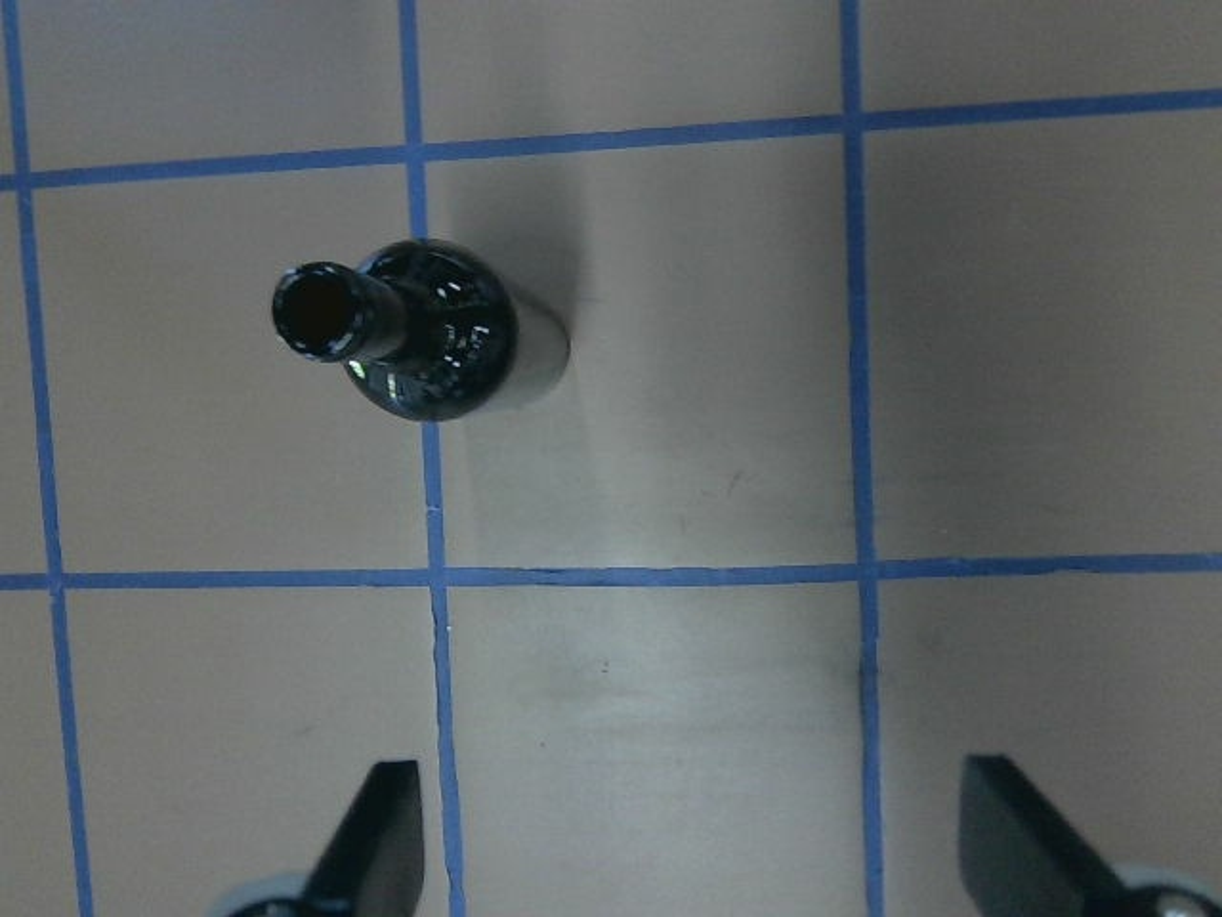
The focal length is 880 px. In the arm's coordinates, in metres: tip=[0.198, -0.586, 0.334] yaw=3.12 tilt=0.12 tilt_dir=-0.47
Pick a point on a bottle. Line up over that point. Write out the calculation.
Bottle: at (426, 329)
Where the gripper would land: (702, 531)
Gap right in the image ≈ -0.090 m
Gap up in the image ≈ 0.095 m
Image right, in the arm's axes = (cos(yaw), sin(yaw)) = (cos(3.12), sin(3.12)) = (-1.000, 0.022)
Image up, in the arm's axes = (-sin(yaw), cos(yaw)) = (-0.022, -1.000)
Move = gap right × image right + gap up × image up = -0.090 × (-1.000, 0.022) + 0.095 × (-0.022, -1.000) = (0.088, -0.097) m
New position = tip + move = (0.198, -0.586) + (0.088, -0.097) = (0.286, -0.683) m
Distance to move = √(0.088² + (-0.097)²) = 0.131 m
Lined up before the move (within 0.02 m)? 0.131 ≥ 0.02, so no
